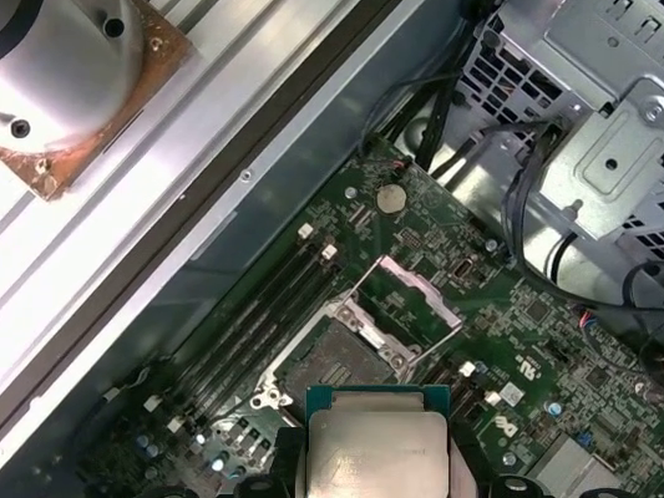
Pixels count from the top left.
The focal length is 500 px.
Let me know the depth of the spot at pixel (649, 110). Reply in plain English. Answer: 24.9 cm.
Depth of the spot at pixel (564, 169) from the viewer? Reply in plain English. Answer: The depth is 24.9 cm.
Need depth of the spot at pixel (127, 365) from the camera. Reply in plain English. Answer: 28.4 cm.
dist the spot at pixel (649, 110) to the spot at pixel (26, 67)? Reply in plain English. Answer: Looks like 34.6 cm.
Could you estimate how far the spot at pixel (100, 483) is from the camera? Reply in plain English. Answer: Somewhere near 32.3 cm.
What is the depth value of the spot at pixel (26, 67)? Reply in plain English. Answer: 29.1 cm, roughly.
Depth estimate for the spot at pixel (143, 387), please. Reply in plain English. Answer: 32.9 cm from the camera.
